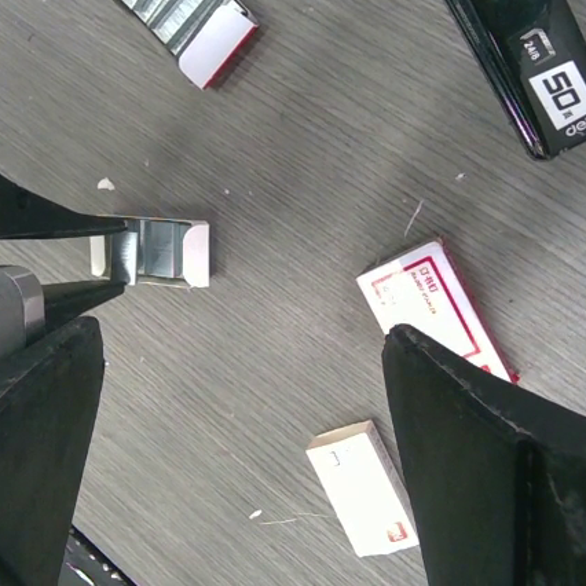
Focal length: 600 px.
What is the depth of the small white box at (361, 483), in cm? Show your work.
True span ≈ 5.8 cm
Edges: (336, 429), (393, 552)
Span in the image = √((393 - 336)² + (552 - 429)²) = 136 px
Depth = focal length · true span / span in the image = 600 · 5.8 / 136 = 25.6 cm
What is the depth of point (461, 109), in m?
0.232
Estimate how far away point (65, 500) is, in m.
0.120
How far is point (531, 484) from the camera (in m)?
0.071
